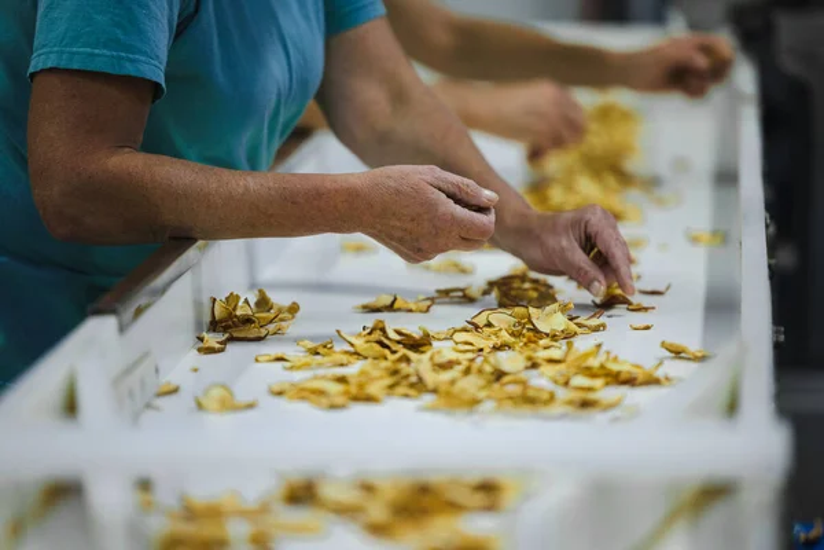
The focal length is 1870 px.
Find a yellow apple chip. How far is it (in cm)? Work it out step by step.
Position in the image: (221, 400)
Edges: (195, 398), (256, 404)
Apparent size = √((256 - 195)² + (404 - 398)²) = 61 px
Real size ≈ 5.0 cm
Depth = focal length · real size / apparent size = 1870 · 5.0 / 61 = 153.3 cm
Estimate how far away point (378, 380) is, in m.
1.580
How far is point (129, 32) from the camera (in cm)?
160.5
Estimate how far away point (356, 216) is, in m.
1.650
